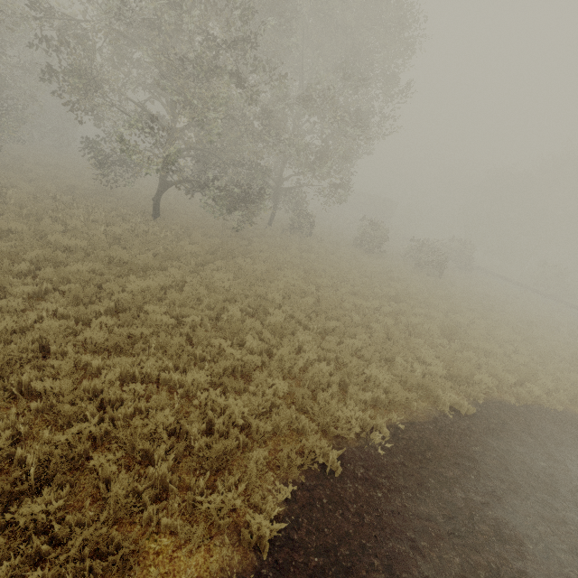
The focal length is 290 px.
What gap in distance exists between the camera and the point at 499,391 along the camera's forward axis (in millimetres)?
9789

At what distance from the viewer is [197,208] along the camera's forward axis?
78.1 feet

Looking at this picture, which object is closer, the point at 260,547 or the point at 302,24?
the point at 260,547

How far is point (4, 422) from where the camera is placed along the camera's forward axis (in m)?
4.33

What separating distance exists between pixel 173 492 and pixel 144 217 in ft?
48.4

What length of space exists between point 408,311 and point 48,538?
43.1ft

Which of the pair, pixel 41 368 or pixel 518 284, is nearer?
pixel 41 368

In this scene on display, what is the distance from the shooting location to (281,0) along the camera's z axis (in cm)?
1375

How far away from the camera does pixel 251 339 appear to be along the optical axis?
784cm

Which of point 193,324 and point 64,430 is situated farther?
point 193,324

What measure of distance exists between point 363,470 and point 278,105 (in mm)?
17982

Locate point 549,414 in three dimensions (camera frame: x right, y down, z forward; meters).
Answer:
(8.35, 4.04, 9.27)

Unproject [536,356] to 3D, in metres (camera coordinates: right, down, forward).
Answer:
(10.92, 2.98, 12.78)

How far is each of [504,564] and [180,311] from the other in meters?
8.50

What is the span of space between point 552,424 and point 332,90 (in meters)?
15.7

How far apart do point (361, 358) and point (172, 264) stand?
8.17m

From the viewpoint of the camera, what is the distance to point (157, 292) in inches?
362

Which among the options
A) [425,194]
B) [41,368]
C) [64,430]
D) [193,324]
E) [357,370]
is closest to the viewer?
[64,430]

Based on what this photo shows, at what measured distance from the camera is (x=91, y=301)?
8.01m

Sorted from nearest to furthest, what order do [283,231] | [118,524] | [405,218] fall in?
1. [118,524]
2. [283,231]
3. [405,218]

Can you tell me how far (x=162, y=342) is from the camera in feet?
23.2

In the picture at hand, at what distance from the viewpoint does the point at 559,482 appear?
22.0 ft

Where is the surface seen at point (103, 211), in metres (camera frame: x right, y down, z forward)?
(-9.41, -3.92, 14.66)
